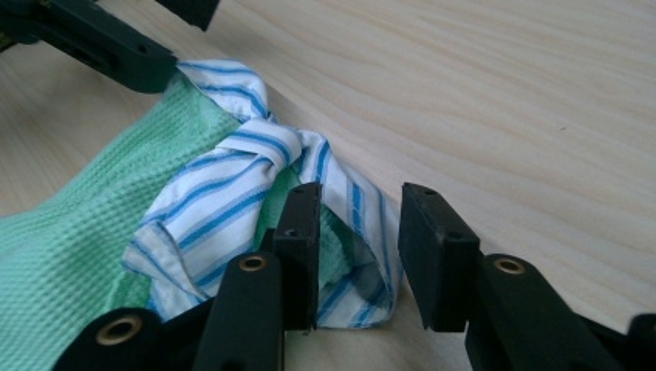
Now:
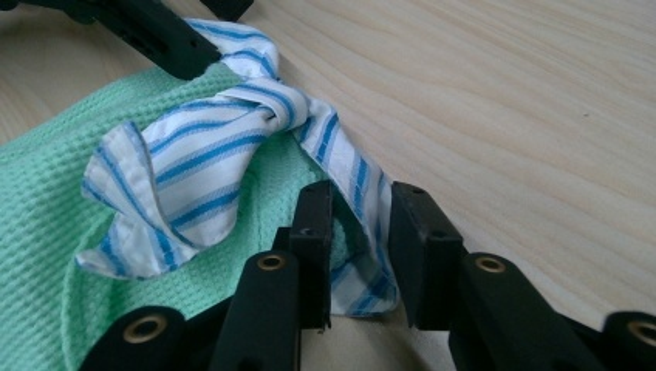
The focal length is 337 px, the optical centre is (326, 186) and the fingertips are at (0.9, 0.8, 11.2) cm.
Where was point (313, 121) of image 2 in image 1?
[307, 151]
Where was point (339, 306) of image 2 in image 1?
[341, 320]
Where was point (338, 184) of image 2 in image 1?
[335, 212]
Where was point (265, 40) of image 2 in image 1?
[252, 76]
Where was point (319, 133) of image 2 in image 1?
[313, 165]
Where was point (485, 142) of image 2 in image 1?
[468, 161]
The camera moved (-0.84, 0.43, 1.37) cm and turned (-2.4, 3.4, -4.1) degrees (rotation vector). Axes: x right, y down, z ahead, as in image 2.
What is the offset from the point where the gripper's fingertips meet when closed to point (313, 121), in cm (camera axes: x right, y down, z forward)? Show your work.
In image 1: (307, 151)
Lens distortion: small
Corrected for the turn = (307, 151) rotated by (2.4, -3.4, 4.1) degrees = (290, 134)
Disparity in x = 290 − 313 = -23 px
Pixels from centre = 290 − 326 = -36 px
Depth = (focal length × move right − pixels from centre × move ahead) / disparity = (337 × (-0.84) − (-36) × 1.37) / (-23) = (-283.08 − (-49.32)) / (-23) = -233.76 / (-23) = 10.2 cm
Right of the camera = (x − centre x) × depth / focal length = (313 − 326) × 10.2 / 337 = -0.4 cm
Down from the camera = (y − centre y) × depth / focal length = (121 − 186) × 10.2 / 337 = -2.0 cm
Offset = (right, down, depth) − fingertips = (-0.4, -2.0, 10.2) − (0.9, 0.8, 11.2) = (-1.3, -2.8, -1.0) cm
Is that point where the fingertips would close? no
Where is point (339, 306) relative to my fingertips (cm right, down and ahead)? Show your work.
In image 1: (341, 320)
Lens distortion: small
Corrected for the turn = (341, 320) rotated by (2.4, -3.4, 4.1) degrees = (312, 304)
Disparity in x = 312 − 339 = -27 px
Pixels from centre = 312 − 326 = -14 px
Depth = (focal length × move right − pixels from centre × move ahead) / disparity = (337 × (-0.84) − (-14) × 1.37) / (-27) = (-283.08 − (-19.18)) / (-27) = -263.9 / (-27) = 9.8 cm
Right of the camera = (x − centre x) × depth / focal length = (339 − 326) × 9.8 / 337 = 0.4 cm
Down from the camera = (y − centre y) × depth / focal length = (306 − 186) × 9.8 / 337 = 3.5 cm
Offset = (right, down, depth) − fingertips = (0.4, 3.5, 9.8) − (0.9, 0.8, 11.2) = (-0.5, 2.7, -1.4) cm
Is that point where the fingertips would close? no
